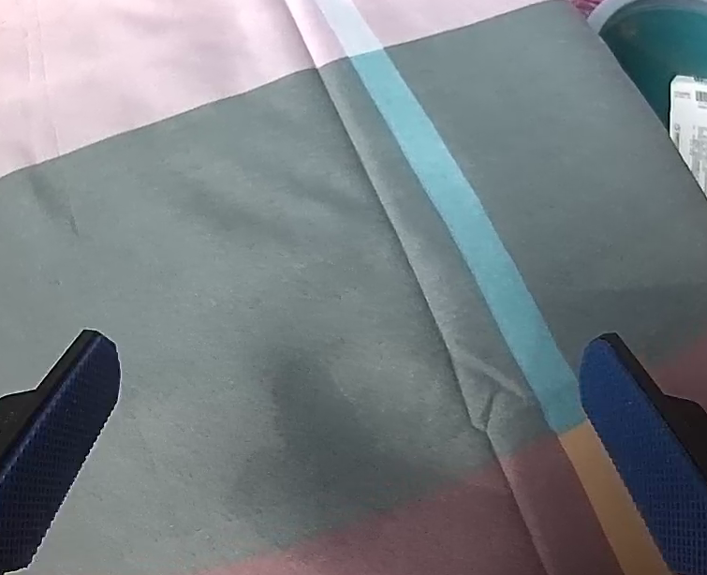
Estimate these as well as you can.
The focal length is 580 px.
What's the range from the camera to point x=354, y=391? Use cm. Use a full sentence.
Measured from the camera, point x=354, y=391 is 17.1 cm away.
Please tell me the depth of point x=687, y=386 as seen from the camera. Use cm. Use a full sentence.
From where the picture was taken, point x=687, y=386 is about 17.1 cm away.
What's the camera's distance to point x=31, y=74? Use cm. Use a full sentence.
Seen from the camera, point x=31, y=74 lies at a depth of 20.7 cm.
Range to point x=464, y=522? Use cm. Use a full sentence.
The distance from the camera to point x=464, y=522 is 15.8 cm.
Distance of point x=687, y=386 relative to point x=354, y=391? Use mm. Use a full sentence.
The estimated distance from point x=687, y=386 to point x=354, y=391 is 113 mm.
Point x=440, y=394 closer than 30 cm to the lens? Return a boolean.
True
